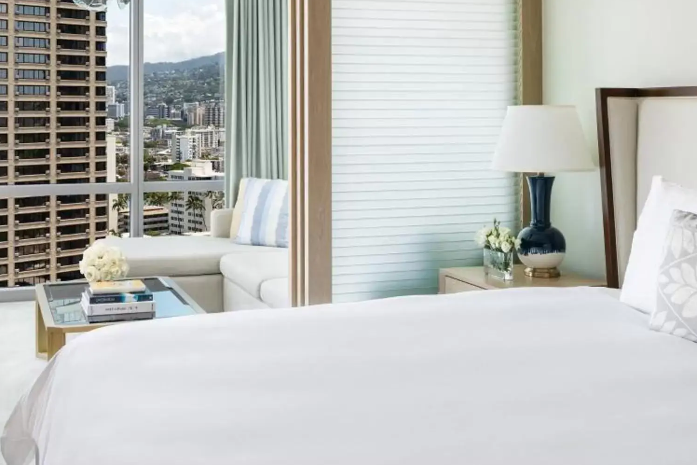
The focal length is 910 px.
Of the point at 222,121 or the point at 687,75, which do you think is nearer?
the point at 687,75

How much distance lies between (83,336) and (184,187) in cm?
434

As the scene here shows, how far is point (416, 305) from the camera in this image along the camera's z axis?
2.92m

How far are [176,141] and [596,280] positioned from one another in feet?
12.4

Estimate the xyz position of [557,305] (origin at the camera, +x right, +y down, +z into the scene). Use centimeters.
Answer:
(66, 23, 298)

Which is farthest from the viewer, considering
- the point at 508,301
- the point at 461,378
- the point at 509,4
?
the point at 509,4

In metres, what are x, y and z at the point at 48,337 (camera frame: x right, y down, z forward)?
(-1.35, 0.47, 4.01)

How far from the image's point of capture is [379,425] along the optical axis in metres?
1.89

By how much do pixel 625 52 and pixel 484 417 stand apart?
7.85 ft

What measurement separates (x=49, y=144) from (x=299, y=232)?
3087 millimetres

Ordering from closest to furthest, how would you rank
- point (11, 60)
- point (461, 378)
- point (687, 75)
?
point (461, 378)
point (687, 75)
point (11, 60)

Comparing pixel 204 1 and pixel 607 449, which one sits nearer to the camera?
pixel 607 449

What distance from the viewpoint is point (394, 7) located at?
4127 millimetres

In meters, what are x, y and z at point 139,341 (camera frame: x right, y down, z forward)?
(-0.58, 0.30, 2.48)

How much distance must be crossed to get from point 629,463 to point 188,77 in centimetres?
559

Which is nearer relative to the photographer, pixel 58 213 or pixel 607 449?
pixel 607 449

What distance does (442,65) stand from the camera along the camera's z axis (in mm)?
4239

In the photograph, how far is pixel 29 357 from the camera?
4.80m

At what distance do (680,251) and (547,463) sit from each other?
1.18 meters

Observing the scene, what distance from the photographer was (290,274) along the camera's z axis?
4.09 metres

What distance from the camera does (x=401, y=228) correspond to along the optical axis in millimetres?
4245

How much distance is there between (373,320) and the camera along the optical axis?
2753 mm

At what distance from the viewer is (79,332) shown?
3.92 m
